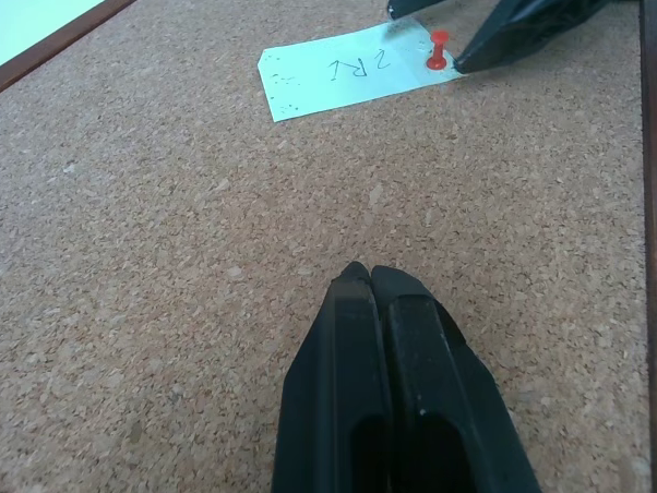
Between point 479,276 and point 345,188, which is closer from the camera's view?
point 479,276

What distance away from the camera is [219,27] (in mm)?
214

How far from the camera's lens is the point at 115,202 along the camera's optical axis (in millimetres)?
139

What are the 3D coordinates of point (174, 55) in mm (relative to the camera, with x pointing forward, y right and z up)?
(201, -72, 90)

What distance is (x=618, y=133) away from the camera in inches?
5.14

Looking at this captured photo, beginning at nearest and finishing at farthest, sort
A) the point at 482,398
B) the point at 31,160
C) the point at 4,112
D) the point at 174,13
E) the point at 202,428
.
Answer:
the point at 482,398 < the point at 202,428 < the point at 31,160 < the point at 4,112 < the point at 174,13

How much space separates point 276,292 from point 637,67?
15.3 cm

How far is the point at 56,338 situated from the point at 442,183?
0.368ft

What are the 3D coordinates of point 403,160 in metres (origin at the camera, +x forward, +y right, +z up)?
(0.134, 0.024, 0.027)

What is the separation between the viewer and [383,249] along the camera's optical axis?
0.11 metres

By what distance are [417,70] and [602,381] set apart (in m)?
0.13

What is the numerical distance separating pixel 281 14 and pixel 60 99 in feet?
0.36

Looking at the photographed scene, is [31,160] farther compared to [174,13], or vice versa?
[174,13]

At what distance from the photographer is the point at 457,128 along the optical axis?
141mm

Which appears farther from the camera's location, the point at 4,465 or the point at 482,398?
the point at 4,465

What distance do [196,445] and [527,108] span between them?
141mm

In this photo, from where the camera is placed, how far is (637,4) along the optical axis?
178 millimetres

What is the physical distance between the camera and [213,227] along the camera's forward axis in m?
0.13

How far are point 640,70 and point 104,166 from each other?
194 mm

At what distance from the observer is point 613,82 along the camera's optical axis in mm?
147

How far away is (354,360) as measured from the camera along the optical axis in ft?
0.21

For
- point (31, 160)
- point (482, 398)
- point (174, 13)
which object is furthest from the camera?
point (174, 13)

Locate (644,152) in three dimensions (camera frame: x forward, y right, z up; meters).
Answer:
(0.124, 0.094, 0.028)
